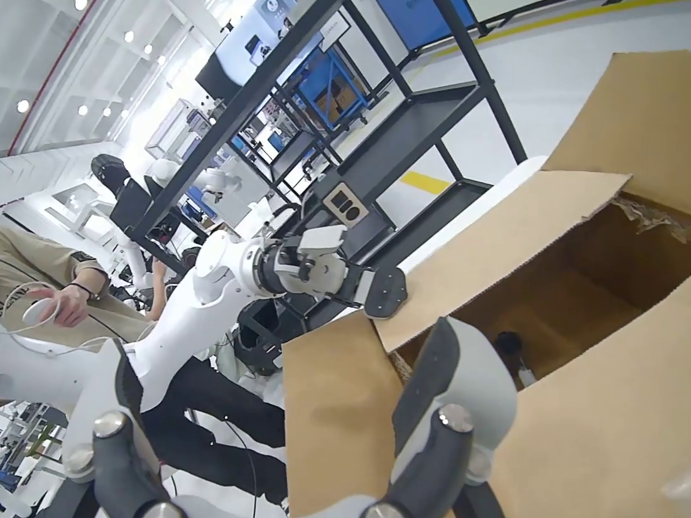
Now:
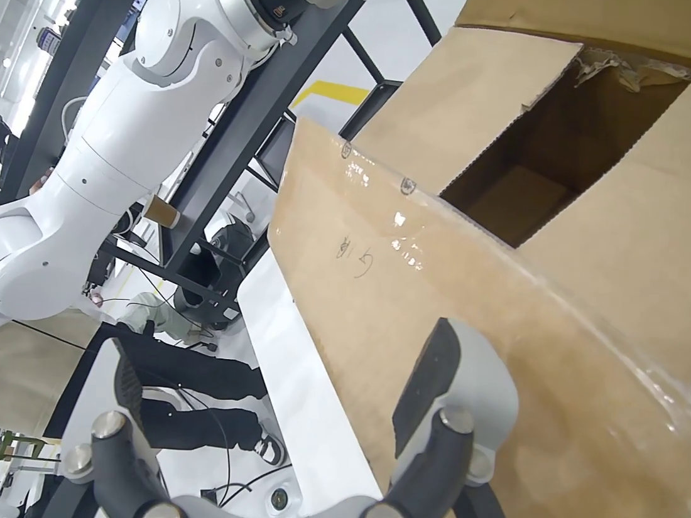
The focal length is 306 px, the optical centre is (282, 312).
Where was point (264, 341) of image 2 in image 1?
hidden
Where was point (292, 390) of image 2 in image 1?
hidden
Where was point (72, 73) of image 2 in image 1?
[210, 146]
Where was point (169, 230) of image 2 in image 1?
hidden
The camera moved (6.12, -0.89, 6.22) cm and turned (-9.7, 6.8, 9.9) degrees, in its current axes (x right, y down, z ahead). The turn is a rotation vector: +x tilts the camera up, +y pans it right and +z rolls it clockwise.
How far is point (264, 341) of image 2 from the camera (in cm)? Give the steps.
Same point in image 1: hidden, so can't triangulate
Depth ≈ 53.0 cm
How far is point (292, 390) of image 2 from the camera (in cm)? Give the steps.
Same point in image 1: hidden, so can't triangulate
Depth ≈ 45.0 cm
